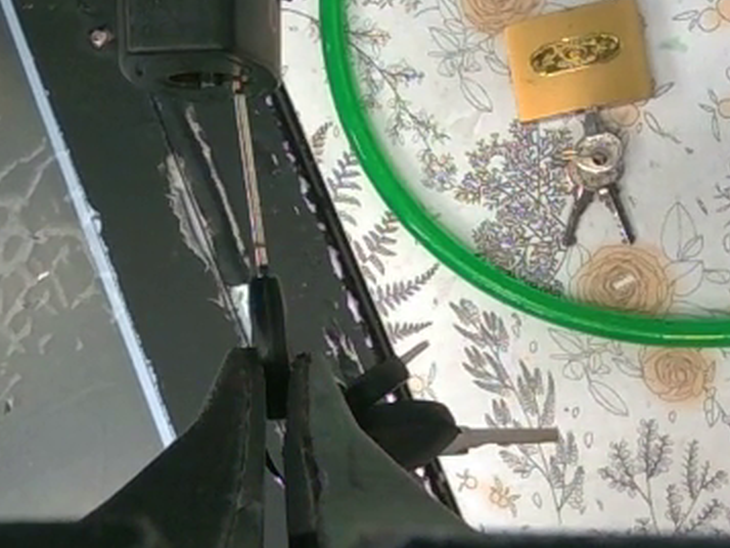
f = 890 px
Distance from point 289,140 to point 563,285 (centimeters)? 15.2 cm
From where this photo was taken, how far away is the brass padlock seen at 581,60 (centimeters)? 39.0 cm
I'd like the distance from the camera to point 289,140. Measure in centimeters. 44.7 cm
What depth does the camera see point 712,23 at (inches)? 15.4 in
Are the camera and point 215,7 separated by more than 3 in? yes
